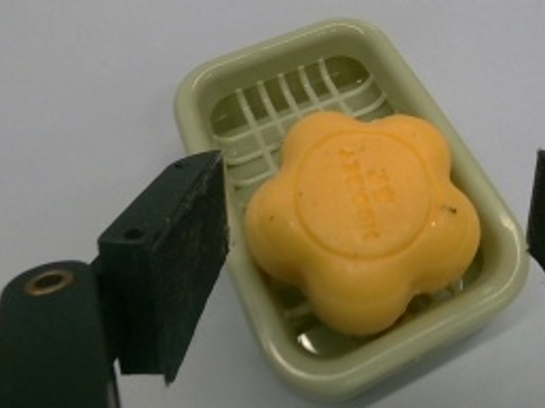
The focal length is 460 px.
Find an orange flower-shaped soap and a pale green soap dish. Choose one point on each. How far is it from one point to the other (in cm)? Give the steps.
Orange flower-shaped soap: at (364, 218), depth ≈ 11.9 cm
Pale green soap dish: at (231, 81), depth ≈ 17.4 cm
Difference across the image ≈ 6.4 cm
Depth difference = 17.4 - 11.9 = 5.5 cm
Straight-line distance = sqrt(difference across the image^2 + depth difference^2) = sqrt(6.4^2 + 5.5^2) = 8.4 cm
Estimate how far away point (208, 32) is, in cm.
22.1
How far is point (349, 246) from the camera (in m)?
0.115
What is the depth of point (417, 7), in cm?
22.7
